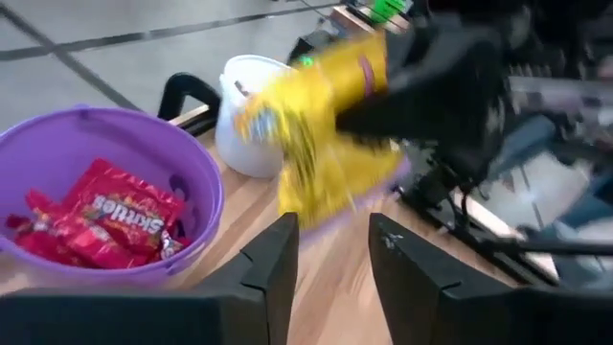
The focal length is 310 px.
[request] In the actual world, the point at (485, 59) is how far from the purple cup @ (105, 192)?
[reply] Estimated: 11.2 inches.
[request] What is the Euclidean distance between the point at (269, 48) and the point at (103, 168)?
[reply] I get 116.8 inches.
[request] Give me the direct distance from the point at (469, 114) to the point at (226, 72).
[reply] Estimated: 11.9 inches.
